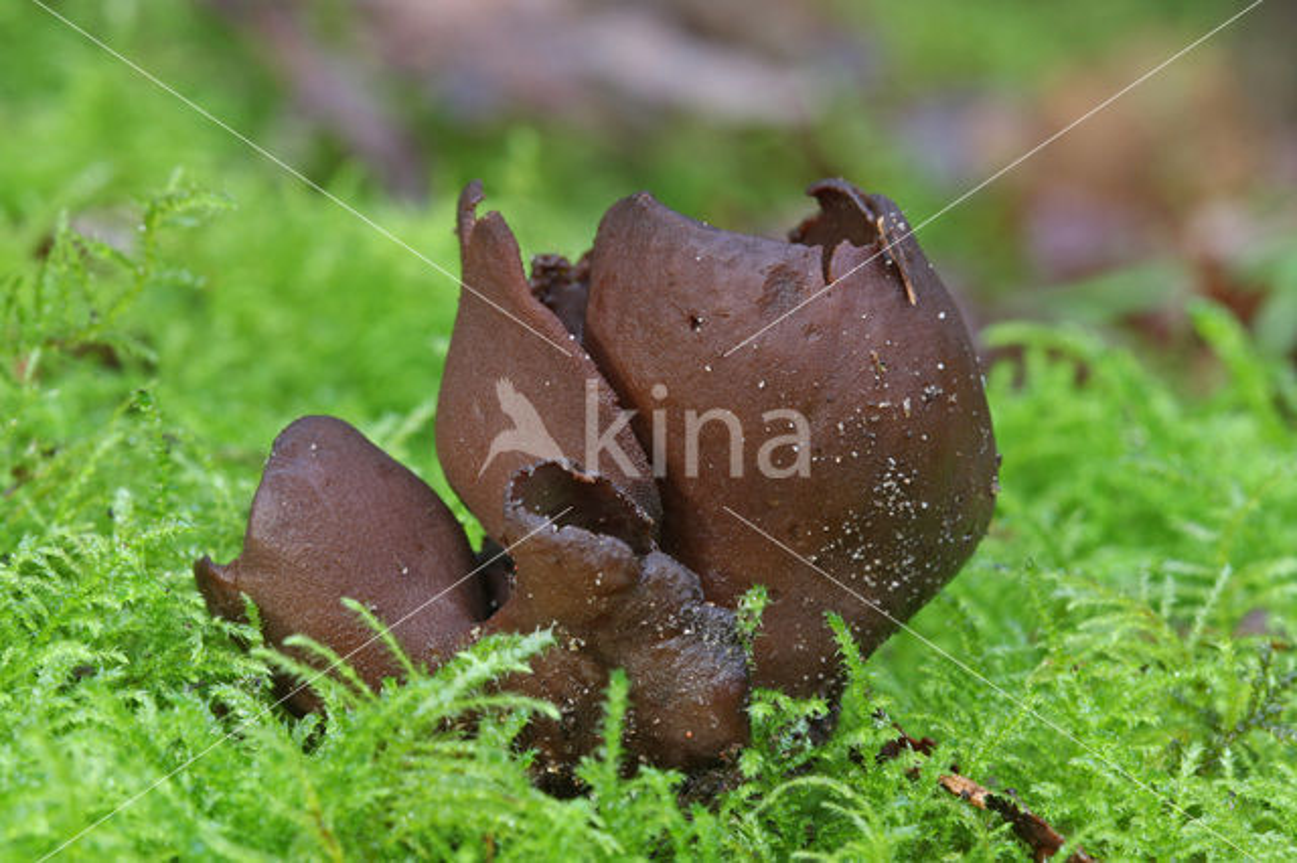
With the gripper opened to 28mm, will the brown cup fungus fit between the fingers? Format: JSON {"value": false}
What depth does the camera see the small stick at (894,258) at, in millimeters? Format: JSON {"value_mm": 152}
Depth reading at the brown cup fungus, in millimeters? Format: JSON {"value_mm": 156}
